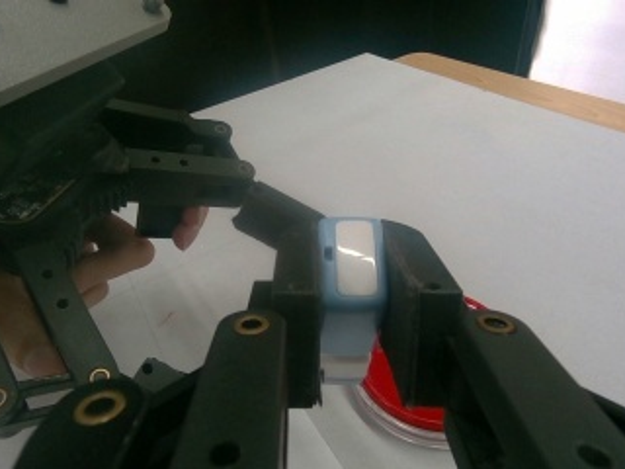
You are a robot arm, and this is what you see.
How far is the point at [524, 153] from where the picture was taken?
343 mm
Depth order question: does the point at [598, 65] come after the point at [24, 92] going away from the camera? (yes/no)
Yes
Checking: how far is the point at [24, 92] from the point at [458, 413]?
105 mm
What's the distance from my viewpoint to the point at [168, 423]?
62 mm
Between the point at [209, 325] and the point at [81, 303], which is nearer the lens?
The point at [81, 303]
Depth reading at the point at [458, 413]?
72 mm
